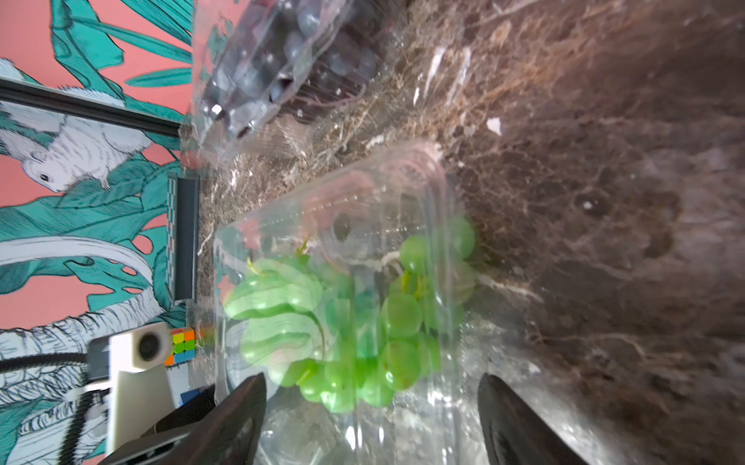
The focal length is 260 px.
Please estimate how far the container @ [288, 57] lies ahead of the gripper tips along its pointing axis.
77 millimetres.
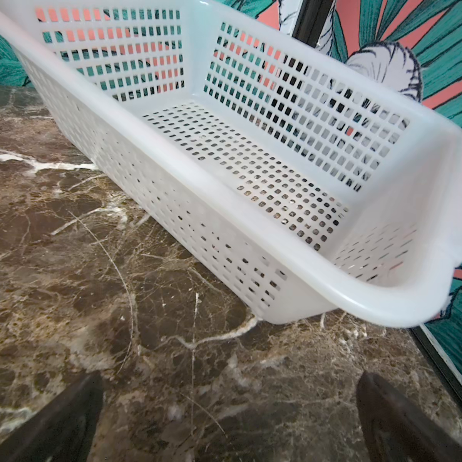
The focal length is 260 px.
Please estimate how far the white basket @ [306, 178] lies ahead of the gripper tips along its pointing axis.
248 millimetres.
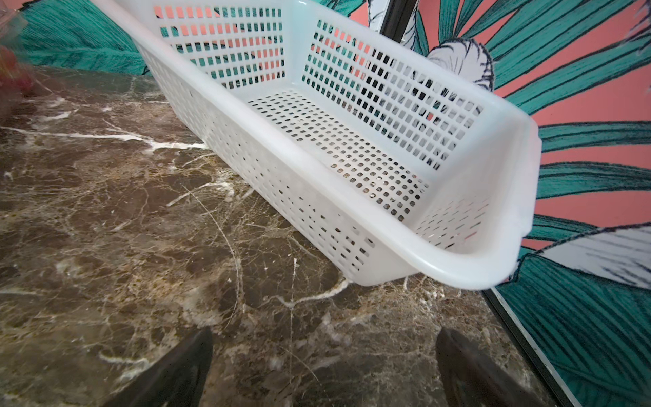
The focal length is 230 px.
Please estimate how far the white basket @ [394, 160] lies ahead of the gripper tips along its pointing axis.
248 millimetres.
